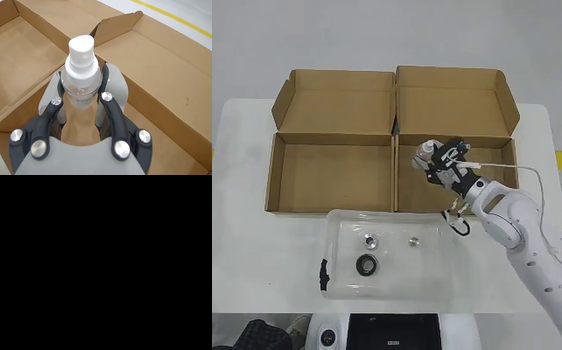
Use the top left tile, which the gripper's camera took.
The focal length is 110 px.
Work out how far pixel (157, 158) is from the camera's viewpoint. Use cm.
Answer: 23 centimetres from the camera.
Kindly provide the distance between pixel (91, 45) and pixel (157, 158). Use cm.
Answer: Looks like 24 centimetres.
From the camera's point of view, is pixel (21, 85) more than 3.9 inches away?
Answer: yes
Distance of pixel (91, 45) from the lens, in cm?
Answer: The depth is 7 centimetres.
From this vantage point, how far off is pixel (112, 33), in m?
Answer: It's 0.25 metres away.
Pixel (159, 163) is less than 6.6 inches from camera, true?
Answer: no
